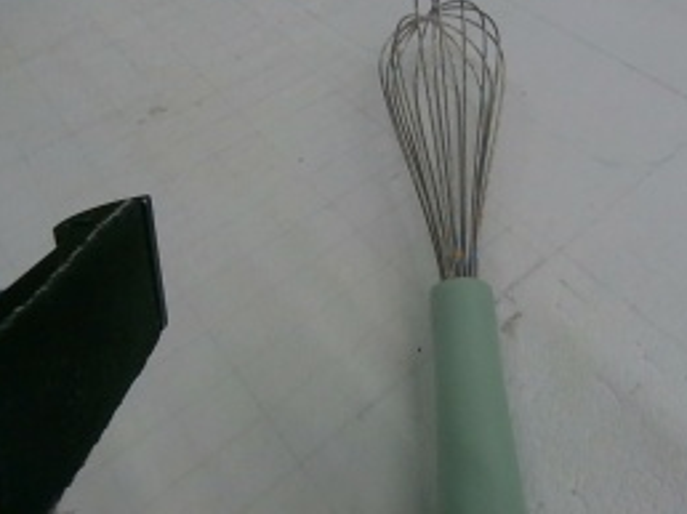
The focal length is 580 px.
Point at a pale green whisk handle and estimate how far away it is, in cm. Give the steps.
Location: (477, 464)
Edges: (437, 396), (504, 395)
Apparent size = sqrt((504 - 437)^2 + (396 - 395)^2) = 67 px
Actual size ≈ 2.0 cm
Distance from the camera = focal length * actual size / apparent size = 580 * 2.0 / 67 = 17.3 cm
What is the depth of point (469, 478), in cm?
15.9
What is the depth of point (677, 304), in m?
0.213
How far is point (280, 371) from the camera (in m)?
0.200
